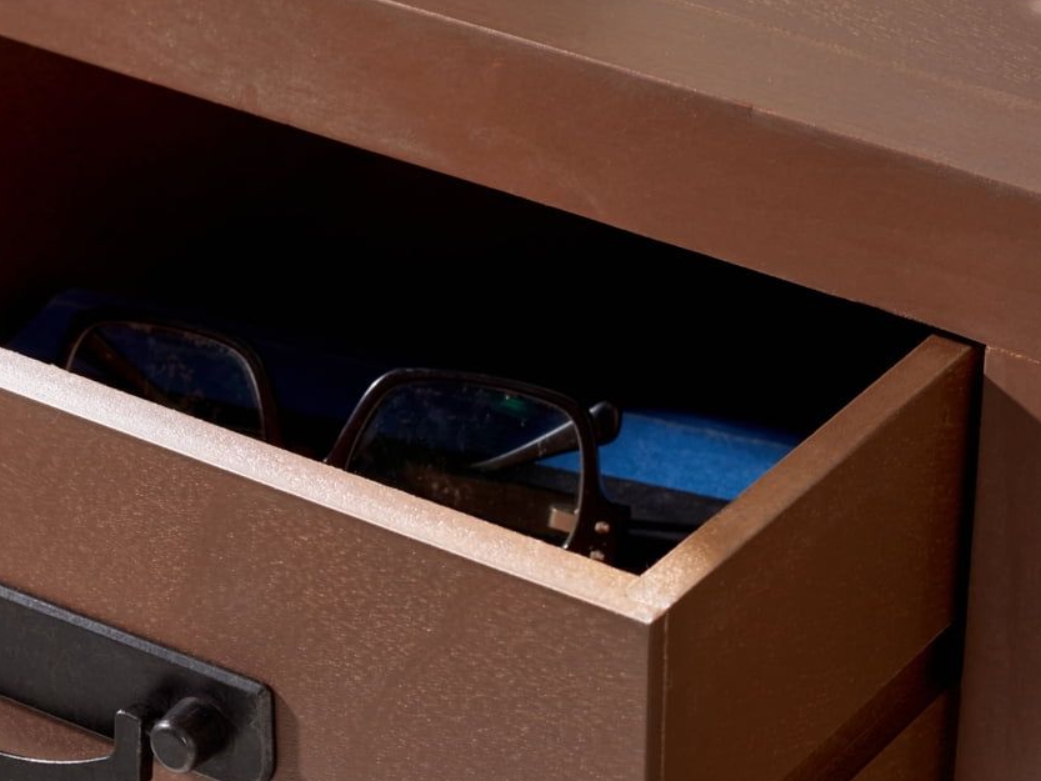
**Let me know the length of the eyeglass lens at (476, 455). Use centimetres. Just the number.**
5.2

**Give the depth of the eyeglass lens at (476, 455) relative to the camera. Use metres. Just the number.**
0.894

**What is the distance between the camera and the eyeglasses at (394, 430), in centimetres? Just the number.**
89.4

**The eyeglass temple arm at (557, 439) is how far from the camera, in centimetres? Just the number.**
88.6

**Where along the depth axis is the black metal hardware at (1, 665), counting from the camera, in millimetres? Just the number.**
775

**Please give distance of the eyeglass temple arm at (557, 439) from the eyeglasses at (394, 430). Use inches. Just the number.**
1.5

